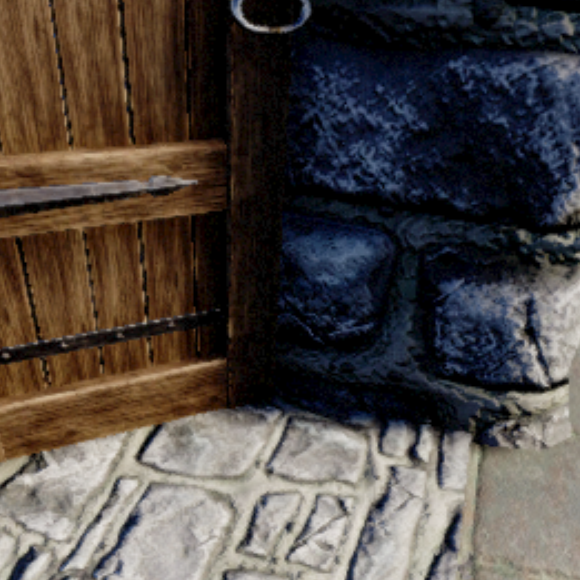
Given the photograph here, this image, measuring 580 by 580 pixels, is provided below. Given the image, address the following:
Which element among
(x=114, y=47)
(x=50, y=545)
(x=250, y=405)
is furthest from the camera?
(x=250, y=405)

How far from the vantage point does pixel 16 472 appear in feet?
5.56

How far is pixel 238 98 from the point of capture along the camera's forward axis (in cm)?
150

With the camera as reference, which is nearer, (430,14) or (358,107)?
(430,14)

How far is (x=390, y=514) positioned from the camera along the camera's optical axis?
1616mm

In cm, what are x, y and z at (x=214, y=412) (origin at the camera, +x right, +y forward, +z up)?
(-20, 191, -34)

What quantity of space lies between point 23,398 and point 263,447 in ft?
1.91

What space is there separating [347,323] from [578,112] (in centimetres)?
70

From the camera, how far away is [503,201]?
60.4 inches

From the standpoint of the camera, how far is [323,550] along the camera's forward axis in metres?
1.52

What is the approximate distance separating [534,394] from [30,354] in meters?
1.22

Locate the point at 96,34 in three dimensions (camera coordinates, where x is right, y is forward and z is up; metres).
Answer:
(-0.34, 1.37, 0.44)

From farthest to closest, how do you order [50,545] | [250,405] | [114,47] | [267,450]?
1. [250,405]
2. [267,450]
3. [50,545]
4. [114,47]

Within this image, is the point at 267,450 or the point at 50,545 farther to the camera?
the point at 267,450

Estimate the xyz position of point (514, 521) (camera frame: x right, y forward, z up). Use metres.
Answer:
(0.55, 1.65, -0.57)

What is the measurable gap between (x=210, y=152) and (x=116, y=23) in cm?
29

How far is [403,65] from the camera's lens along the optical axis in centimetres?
146

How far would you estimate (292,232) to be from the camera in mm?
1706

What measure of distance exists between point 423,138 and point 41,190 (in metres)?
0.76

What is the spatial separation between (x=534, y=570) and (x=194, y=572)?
77cm

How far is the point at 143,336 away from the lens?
1.72 meters

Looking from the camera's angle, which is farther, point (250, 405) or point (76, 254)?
point (250, 405)

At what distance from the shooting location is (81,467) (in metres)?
1.71
